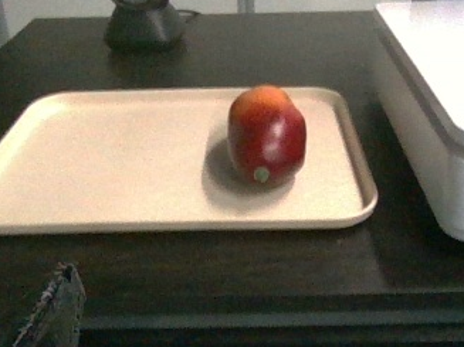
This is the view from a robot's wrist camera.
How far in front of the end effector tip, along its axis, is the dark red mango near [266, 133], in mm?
Roughly 284 mm.
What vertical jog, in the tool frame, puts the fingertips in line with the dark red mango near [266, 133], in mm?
Down 120 mm.
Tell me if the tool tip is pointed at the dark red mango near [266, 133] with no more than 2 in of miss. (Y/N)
N.
